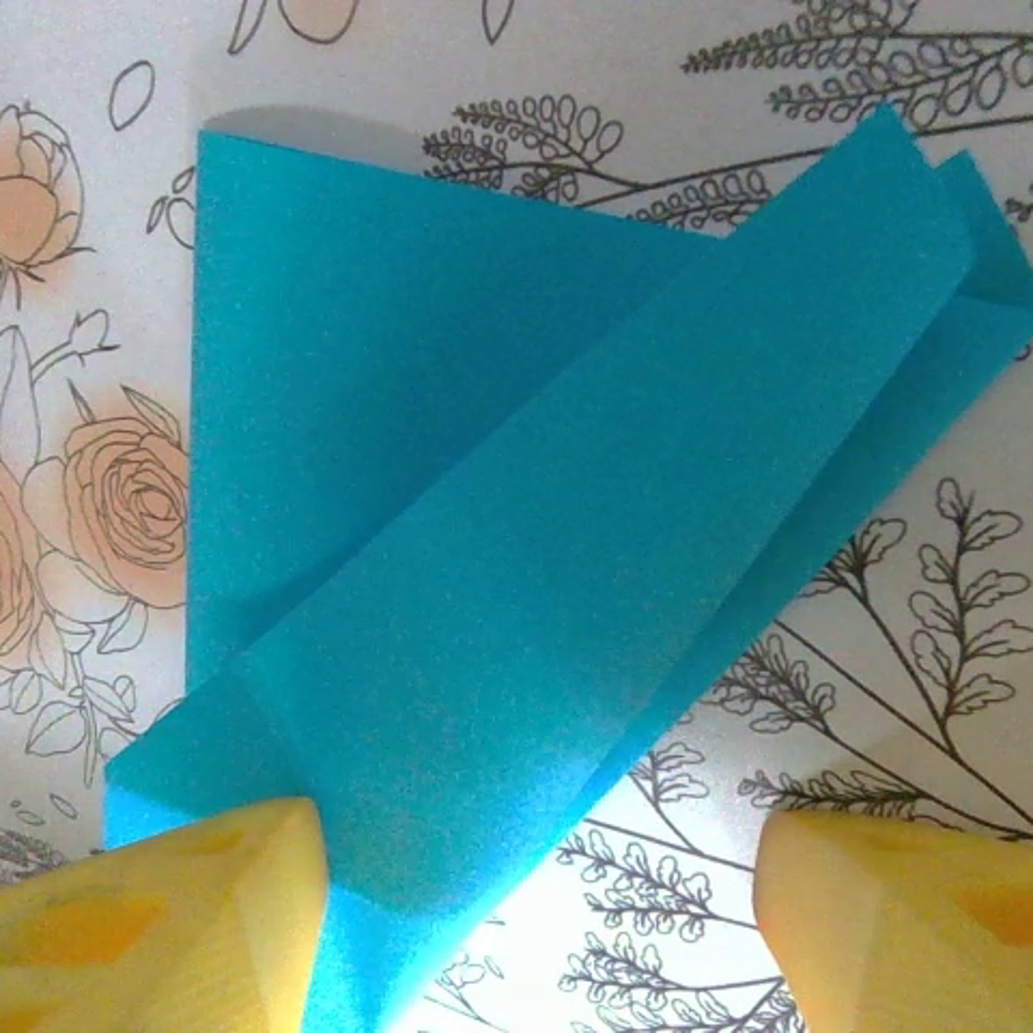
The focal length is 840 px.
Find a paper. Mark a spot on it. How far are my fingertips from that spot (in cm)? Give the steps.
Where the fingertips would meet: at (561, 836), depth ≈ 9.3 cm
Paper: at (504, 541), depth ≈ 8.1 cm
Forward = object depth - fingertip depth = 8.1 - 9.3 = -1.2 cm
Right of the fingertips ≈ -0.6 cm
Down from the fingertips ≈ -3.3 cm
Straight-line distance = sqrt(forward^2 + right^2 + down^2) = sqrt((-1.2)^2 + (-0.6)^2 + (-3.3)^2) = 3.6 cm
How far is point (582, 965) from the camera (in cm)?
10.5
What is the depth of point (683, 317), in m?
0.070
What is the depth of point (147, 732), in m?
0.099
